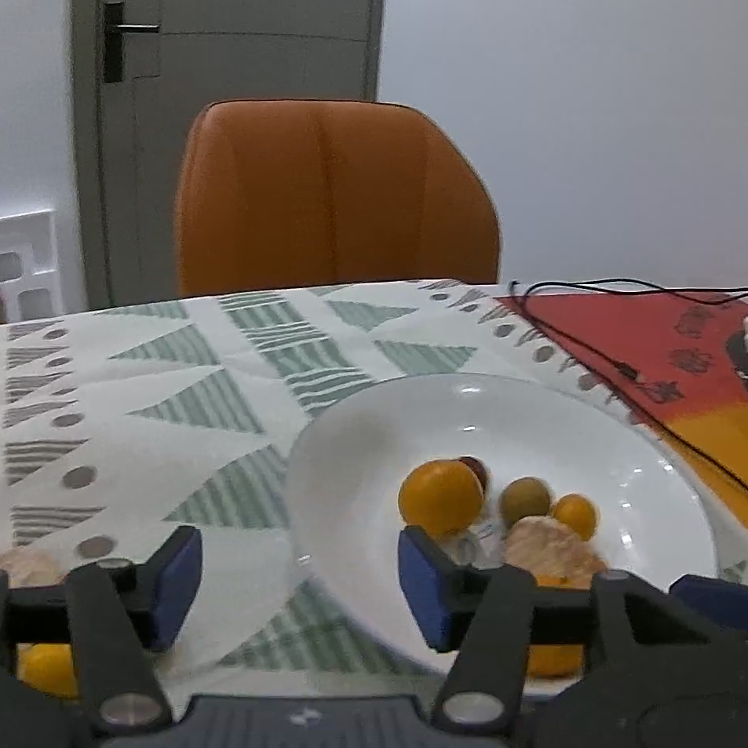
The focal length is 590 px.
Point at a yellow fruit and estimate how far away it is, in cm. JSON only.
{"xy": [442, 494], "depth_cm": 25.0}
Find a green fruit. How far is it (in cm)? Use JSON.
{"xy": [525, 498], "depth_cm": 26.6}
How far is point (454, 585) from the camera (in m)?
0.101
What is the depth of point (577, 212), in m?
1.004
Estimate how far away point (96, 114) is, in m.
1.388
